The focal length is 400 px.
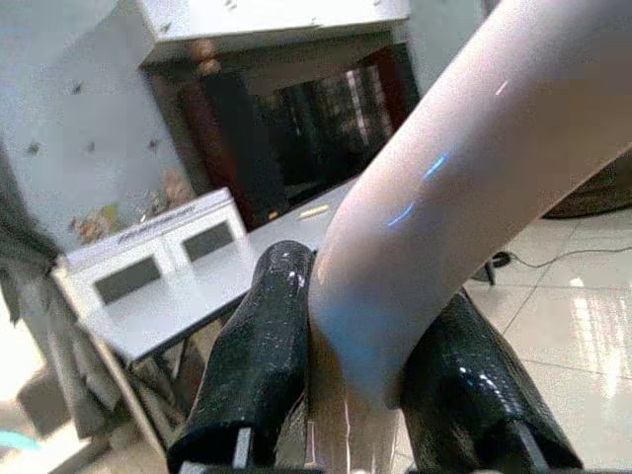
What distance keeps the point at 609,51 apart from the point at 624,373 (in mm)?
1365

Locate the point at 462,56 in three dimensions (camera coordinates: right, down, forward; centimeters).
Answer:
(2.4, -2.8, 6.3)

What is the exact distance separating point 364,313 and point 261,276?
26 mm

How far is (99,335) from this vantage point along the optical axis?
1016mm

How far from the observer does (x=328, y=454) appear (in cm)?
8.0

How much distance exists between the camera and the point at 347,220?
61 mm

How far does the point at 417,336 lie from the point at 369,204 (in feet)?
0.072

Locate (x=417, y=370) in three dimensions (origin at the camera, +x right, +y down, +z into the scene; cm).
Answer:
(1.7, 2.2, 6.4)

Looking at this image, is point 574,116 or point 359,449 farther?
point 359,449

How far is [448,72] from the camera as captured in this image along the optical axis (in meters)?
0.064

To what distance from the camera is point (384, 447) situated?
0.263 ft

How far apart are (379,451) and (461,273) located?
44 mm

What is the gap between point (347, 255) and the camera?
6.0 cm

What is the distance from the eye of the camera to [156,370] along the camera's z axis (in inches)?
34.65

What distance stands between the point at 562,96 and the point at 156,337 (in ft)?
3.115

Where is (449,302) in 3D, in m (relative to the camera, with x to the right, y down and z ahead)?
(0.023, 0.012, 0.067)

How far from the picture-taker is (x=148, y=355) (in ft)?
2.782

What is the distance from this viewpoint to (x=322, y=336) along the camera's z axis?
65 mm
